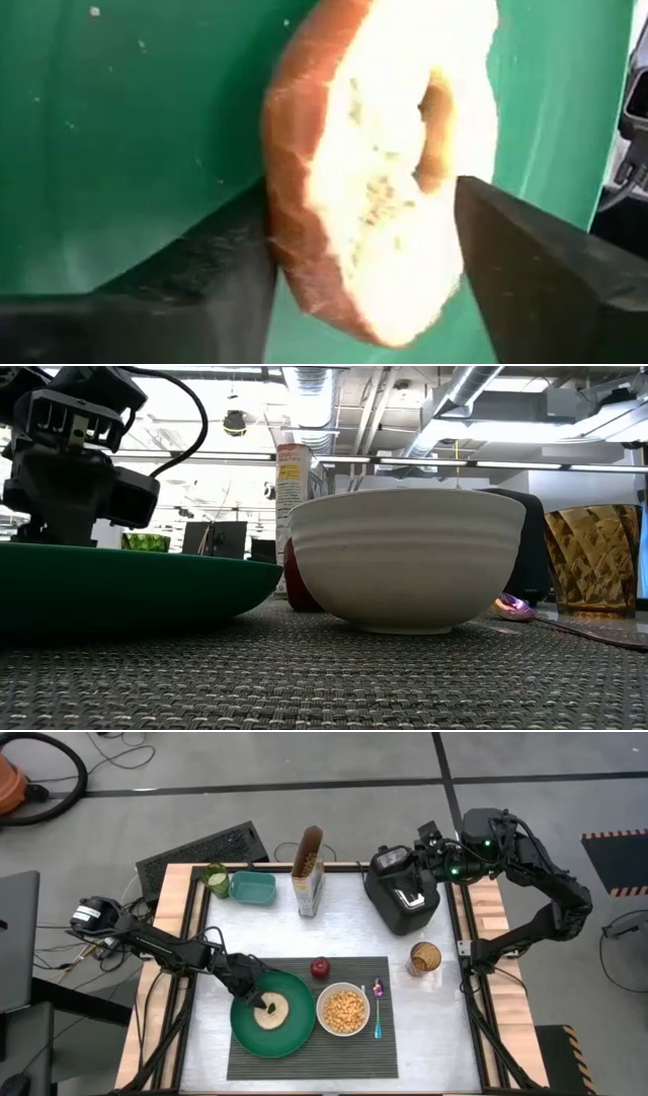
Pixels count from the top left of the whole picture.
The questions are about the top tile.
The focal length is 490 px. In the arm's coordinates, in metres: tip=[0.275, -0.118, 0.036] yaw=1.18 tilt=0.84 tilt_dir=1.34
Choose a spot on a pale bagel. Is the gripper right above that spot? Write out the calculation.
Pale bagel: pixel (389, 124)
Going straight down, the gripper lands at: (370, 199)
Gap right in the image ≈ -0.001 m
Gap up in the image ≈ 0.018 m
Image right, in the arm's axes = (cos(yaw), sin(yaw)) = (cos(1.18), sin(1.18)) = (0.381, 0.925)
Image up, in the arm's axes = (-sin(yaw), cos(yaw)) = (-0.925, 0.381)
Move = gap right × image right + gap up × image up = -0.001 × (0.381, 0.925) + 0.018 × (-0.925, 0.381) = (-0.017, 0.006) m
Target = tip + move = (0.275, -0.118) + (-0.017, 0.006) = (0.258, -0.112) m
Length of the move = √((-0.017)² + 0.006²) = 0.018 m
Lined up (within 0.02 m)? 0.018 < 0.02, so yes
